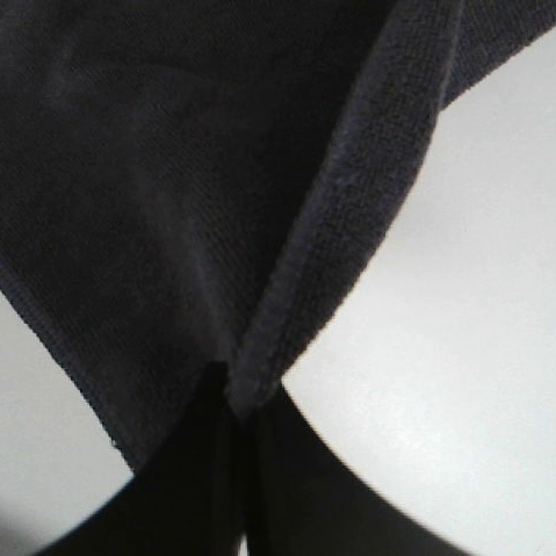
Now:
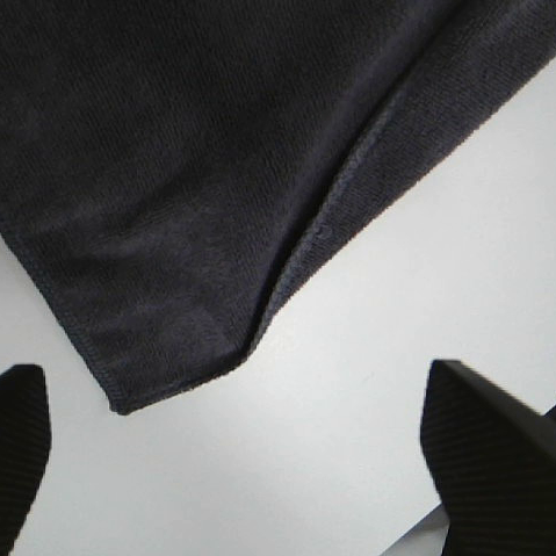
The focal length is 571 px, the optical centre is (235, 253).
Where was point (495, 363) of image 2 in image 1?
out of view
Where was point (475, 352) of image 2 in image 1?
out of view
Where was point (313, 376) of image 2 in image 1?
out of view
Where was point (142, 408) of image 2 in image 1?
out of view
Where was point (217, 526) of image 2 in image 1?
out of view
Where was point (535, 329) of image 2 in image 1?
out of view
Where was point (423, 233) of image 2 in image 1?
out of view
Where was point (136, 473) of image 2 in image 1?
out of view
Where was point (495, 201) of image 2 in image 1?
out of view
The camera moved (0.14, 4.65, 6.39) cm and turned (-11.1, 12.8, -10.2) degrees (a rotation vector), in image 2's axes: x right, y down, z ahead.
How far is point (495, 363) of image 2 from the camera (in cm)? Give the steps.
Match in image 1: out of view, so can't triangulate
Estimated depth ≈ 24.8 cm
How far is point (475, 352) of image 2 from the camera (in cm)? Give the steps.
Match in image 1: out of view, so can't triangulate
Estimated depth ≈ 24.3 cm
